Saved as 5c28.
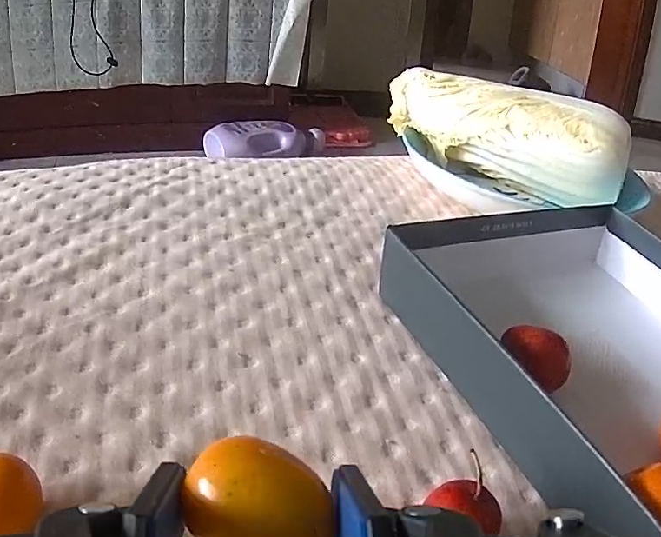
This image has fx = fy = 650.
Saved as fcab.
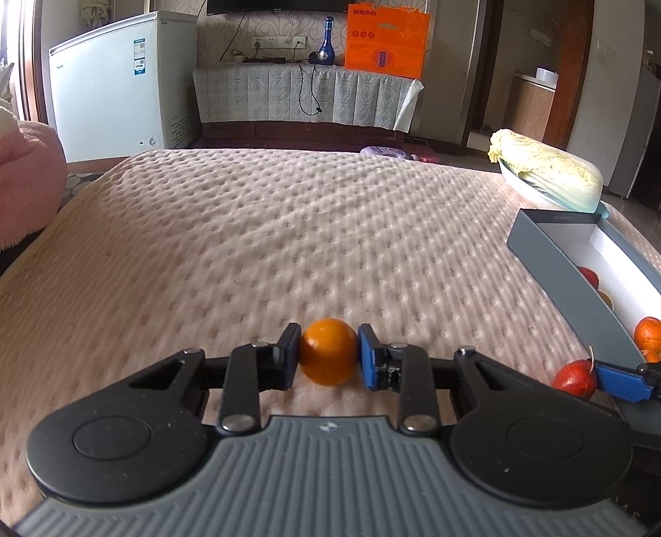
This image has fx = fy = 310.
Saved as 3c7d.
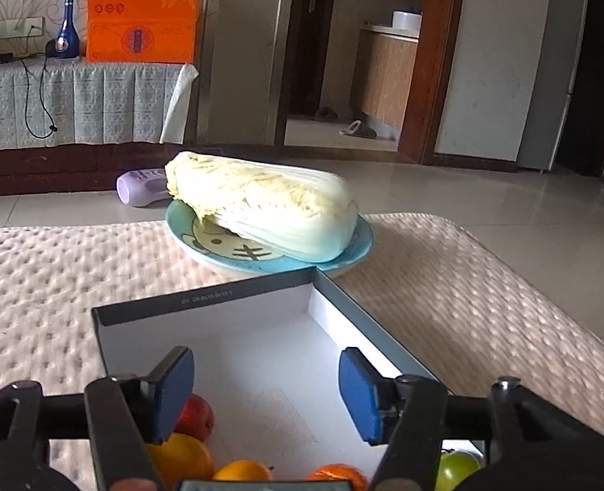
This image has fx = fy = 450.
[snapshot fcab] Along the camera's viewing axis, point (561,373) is 0.143 m out.
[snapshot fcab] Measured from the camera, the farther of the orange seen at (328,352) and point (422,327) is point (422,327).
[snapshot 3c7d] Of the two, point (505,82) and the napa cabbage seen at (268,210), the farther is point (505,82).
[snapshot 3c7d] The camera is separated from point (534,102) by 2.842 m.
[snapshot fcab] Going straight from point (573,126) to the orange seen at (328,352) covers 2.888 m.
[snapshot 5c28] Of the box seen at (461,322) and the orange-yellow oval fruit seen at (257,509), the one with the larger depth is the box.
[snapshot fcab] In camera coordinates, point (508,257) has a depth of 0.261 m.
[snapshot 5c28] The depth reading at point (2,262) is 0.349 m.
